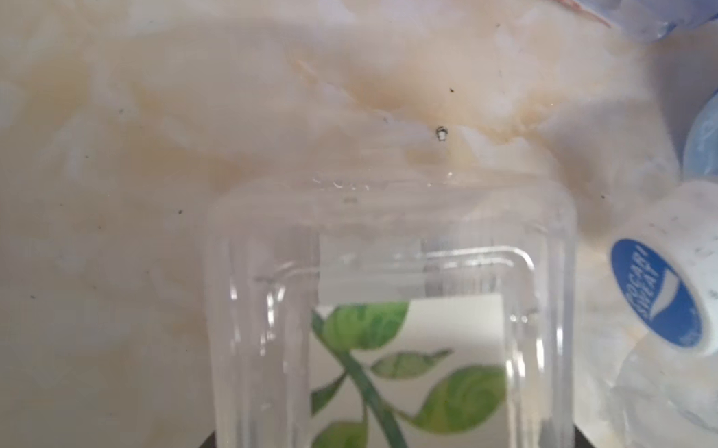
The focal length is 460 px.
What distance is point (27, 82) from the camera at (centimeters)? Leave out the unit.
11.0
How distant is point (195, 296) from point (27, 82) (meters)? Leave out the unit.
0.061
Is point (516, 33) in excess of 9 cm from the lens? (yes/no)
Yes
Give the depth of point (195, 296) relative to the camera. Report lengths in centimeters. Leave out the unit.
11.9
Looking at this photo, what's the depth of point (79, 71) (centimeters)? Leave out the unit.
11.1
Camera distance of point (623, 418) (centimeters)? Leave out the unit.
13.6
